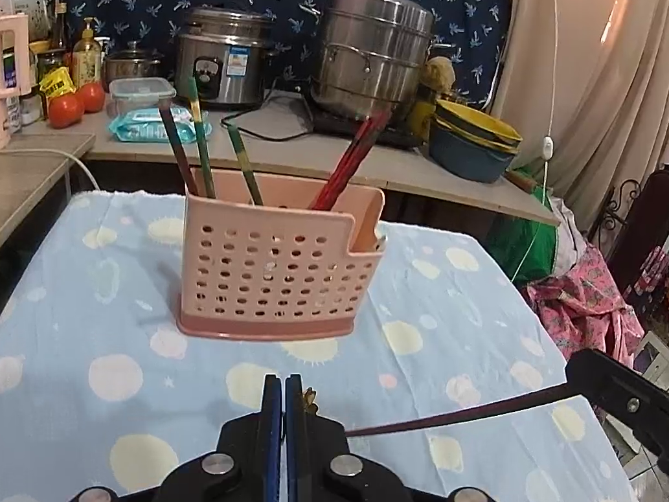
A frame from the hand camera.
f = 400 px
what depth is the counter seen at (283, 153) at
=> Approx. 75.0 centimetres.
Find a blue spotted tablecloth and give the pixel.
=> (127, 380)
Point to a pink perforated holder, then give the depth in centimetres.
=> (280, 276), 35.0 centimetres
